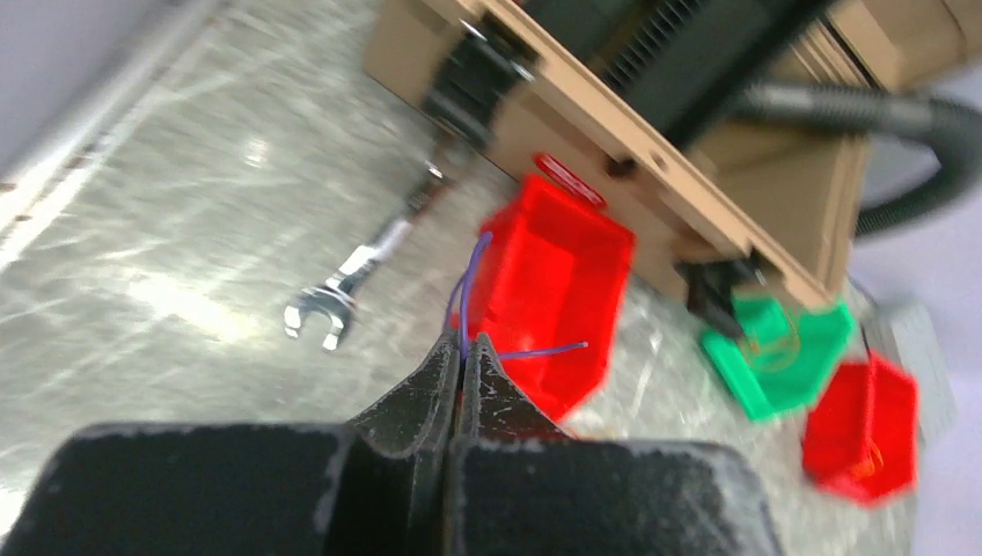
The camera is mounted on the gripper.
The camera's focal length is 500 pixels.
Question: The red plastic bin at (860, 429) or the wrench, which one's closer?
A: the red plastic bin B: the wrench
Answer: B

Question: Width of the red plastic bin at (860, 429) please.
A: 14.1 centimeters B: 97.0 centimeters C: 51.0 centimeters D: 26.8 centimeters
Answer: A

